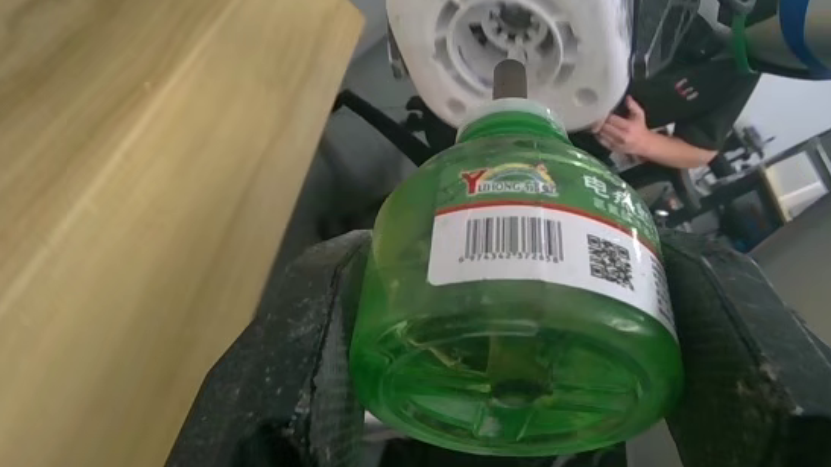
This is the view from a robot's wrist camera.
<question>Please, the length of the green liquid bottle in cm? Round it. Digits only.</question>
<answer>5</answer>
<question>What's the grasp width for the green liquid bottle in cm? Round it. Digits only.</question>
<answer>4</answer>
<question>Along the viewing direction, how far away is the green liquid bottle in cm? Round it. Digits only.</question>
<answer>7</answer>
